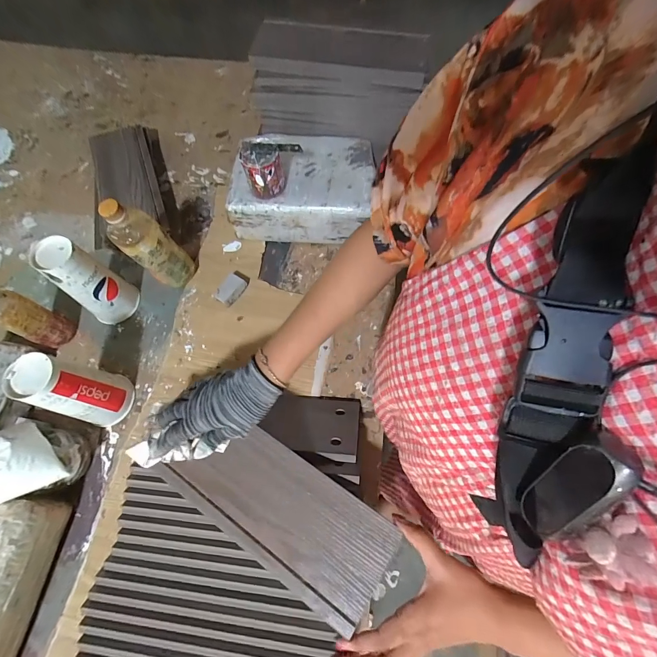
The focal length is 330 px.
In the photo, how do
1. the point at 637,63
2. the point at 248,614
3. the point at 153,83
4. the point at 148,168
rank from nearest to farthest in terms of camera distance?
the point at 637,63 → the point at 248,614 → the point at 148,168 → the point at 153,83

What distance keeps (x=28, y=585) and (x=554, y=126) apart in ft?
2.416

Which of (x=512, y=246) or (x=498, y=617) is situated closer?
(x=512, y=246)

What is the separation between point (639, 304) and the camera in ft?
0.466

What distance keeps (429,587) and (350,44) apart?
2.947 feet

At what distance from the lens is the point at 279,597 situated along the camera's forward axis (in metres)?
0.373

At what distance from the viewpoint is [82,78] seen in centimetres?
93.8

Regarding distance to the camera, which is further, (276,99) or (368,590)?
(276,99)

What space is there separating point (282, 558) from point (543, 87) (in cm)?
46.0

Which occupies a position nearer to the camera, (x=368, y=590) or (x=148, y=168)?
(x=368, y=590)

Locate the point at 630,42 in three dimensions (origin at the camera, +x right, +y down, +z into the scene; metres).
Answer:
(0.125, -0.118, 0.138)

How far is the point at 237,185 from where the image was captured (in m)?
0.638

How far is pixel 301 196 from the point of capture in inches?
24.24

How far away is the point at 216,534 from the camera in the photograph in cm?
40.6

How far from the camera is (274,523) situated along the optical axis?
0.387 metres

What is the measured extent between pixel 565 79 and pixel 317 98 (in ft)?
1.947

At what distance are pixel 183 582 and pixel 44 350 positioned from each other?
0.487 metres

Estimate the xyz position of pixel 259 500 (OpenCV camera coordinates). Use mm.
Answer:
(-83, 205, 398)

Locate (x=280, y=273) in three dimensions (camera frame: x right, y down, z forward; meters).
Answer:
(-0.098, -0.112, 0.676)

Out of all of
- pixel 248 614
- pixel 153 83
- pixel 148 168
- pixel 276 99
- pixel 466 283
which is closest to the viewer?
pixel 466 283

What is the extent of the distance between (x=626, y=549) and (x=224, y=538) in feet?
1.298

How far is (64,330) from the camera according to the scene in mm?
612

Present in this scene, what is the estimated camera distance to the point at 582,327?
0.491 feet
